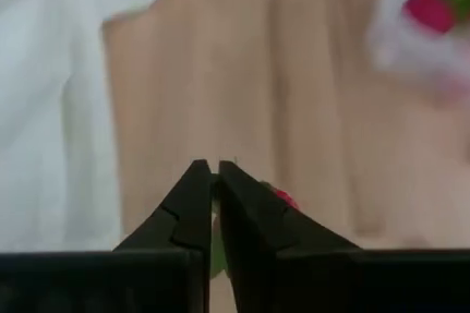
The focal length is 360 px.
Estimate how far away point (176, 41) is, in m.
0.226
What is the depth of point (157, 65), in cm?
21.9
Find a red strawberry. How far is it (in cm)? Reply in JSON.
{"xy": [428, 8], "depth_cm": 21.6}
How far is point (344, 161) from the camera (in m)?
0.208
